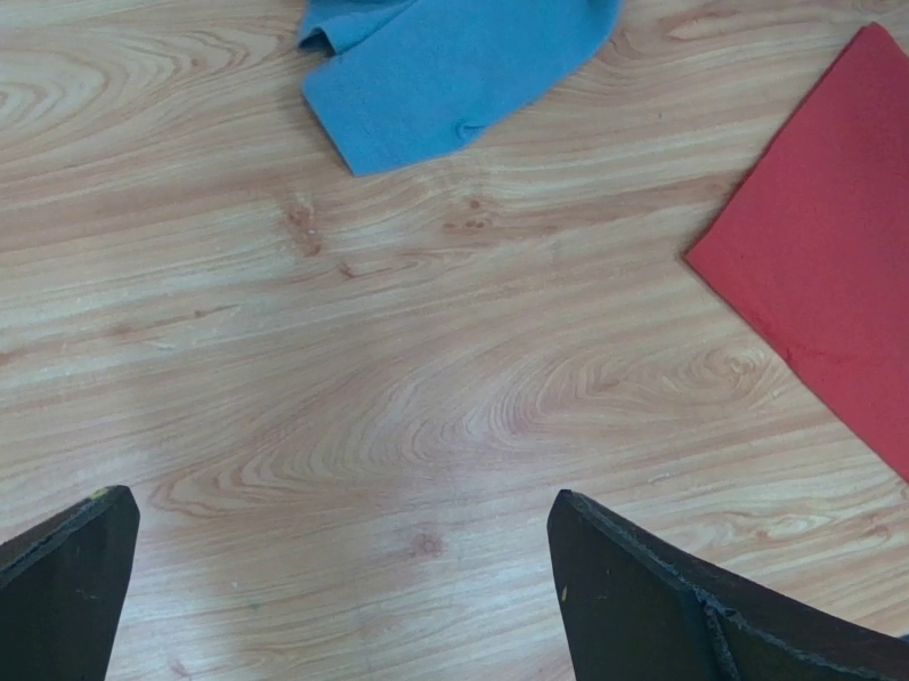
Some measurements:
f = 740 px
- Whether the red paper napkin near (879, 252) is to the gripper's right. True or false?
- true
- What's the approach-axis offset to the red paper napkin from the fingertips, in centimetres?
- 26 cm
